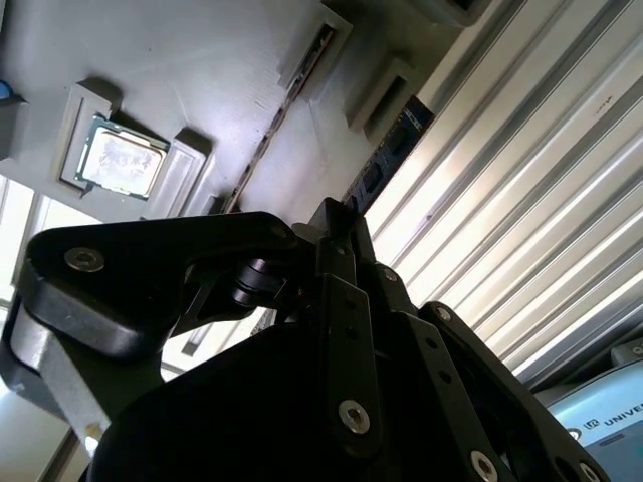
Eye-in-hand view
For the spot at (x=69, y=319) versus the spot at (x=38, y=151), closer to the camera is the spot at (x=69, y=319).
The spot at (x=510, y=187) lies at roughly 22.0 centimeters from the camera.
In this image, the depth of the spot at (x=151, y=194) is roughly 20.7 centimeters.
